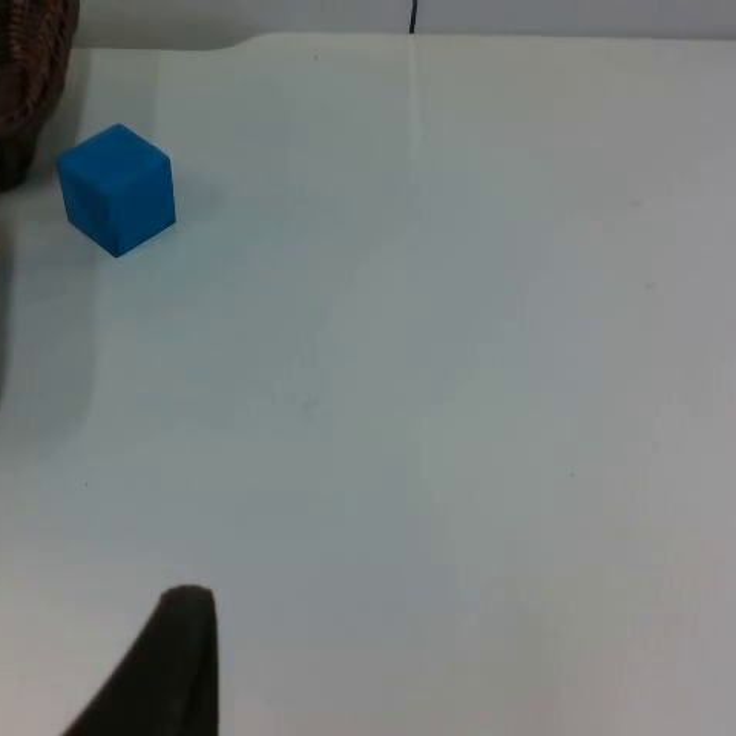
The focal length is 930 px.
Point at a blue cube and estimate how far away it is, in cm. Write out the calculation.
Pixel: (118, 189)
Edges: (89, 137), (148, 239)
Size in the image = sqrt((148 - 89)^2 + (239 - 137)^2) = 118 px
True size: about 6.9 cm
Depth = focal length * true size / size in the image = 930 * 6.9 / 118 = 54.4 cm
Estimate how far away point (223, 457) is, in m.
0.473
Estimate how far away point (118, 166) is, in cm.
54.5
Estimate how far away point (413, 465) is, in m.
0.469
